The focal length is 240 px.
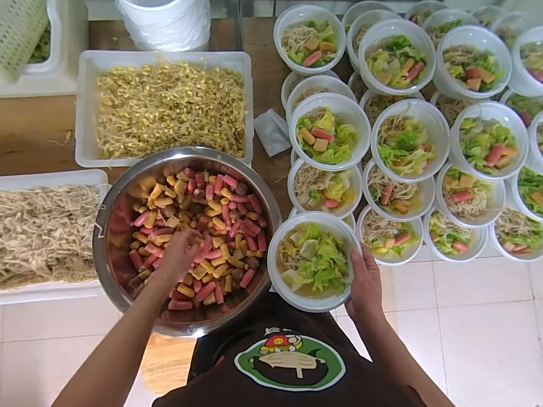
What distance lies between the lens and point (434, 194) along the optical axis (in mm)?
565

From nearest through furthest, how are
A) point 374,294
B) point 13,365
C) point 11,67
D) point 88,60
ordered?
point 374,294 → point 11,67 → point 88,60 → point 13,365

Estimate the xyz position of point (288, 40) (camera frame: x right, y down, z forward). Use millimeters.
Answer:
(42, -395, 585)

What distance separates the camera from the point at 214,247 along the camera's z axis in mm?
592

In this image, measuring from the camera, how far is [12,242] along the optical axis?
575 mm

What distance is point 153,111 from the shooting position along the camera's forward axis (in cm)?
57.4

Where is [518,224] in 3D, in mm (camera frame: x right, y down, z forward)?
(653, 56, 638)

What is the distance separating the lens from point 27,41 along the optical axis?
1.653 ft

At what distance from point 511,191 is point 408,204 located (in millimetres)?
251

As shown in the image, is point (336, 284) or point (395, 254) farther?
point (395, 254)

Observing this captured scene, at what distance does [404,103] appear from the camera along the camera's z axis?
19.75 inches

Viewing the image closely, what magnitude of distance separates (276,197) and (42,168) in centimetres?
71.8

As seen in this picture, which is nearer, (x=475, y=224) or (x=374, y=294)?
(x=374, y=294)

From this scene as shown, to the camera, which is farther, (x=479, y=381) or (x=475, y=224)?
(x=479, y=381)

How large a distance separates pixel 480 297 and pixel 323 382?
1852 millimetres

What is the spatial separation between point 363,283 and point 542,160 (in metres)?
0.50

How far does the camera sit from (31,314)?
1.54 metres

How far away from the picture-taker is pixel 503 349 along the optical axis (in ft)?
4.85

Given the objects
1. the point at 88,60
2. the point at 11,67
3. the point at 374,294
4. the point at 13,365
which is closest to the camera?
the point at 374,294

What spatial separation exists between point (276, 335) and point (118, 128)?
23.01 inches

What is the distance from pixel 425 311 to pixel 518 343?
586mm

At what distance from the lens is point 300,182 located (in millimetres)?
558

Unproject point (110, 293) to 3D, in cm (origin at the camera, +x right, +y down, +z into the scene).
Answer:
(-32.9, 18.4, 49.5)
